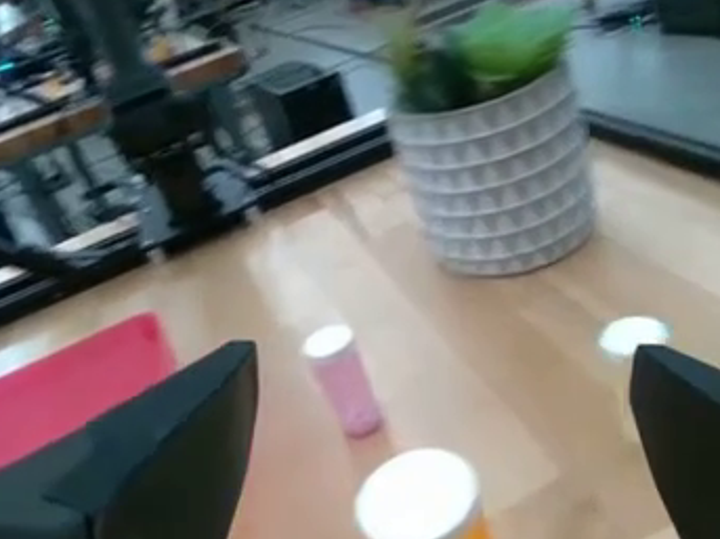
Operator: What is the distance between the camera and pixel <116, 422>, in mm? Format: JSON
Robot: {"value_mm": 76}
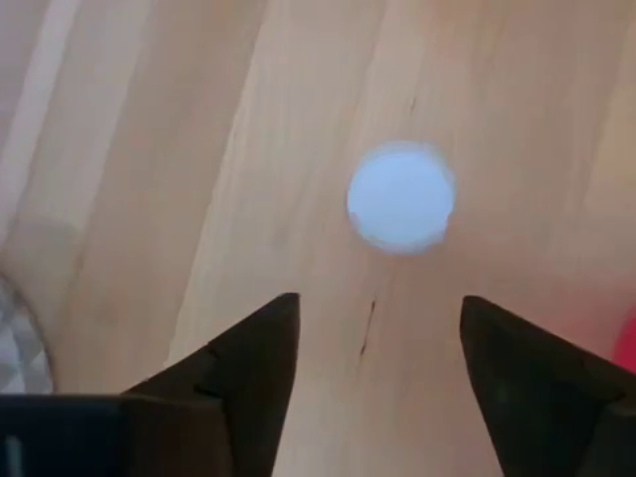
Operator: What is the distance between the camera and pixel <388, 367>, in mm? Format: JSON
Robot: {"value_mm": 162}
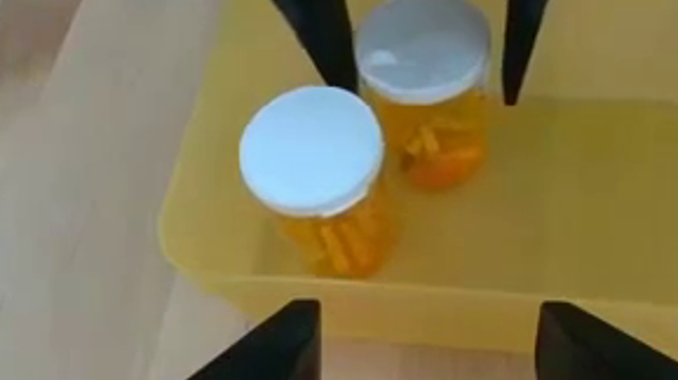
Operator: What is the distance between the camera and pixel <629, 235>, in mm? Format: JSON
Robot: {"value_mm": 277}
